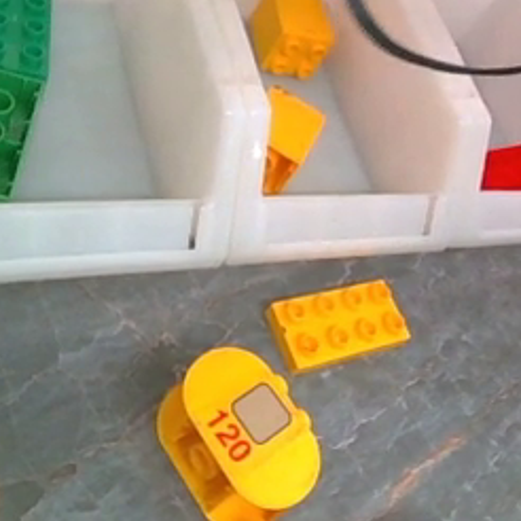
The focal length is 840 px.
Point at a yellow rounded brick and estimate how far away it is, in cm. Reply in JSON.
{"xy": [242, 435], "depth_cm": 29.9}
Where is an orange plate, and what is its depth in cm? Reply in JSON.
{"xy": [339, 325], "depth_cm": 37.8}
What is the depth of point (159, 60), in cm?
37.8
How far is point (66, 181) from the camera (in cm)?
36.0
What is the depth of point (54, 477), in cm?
29.0
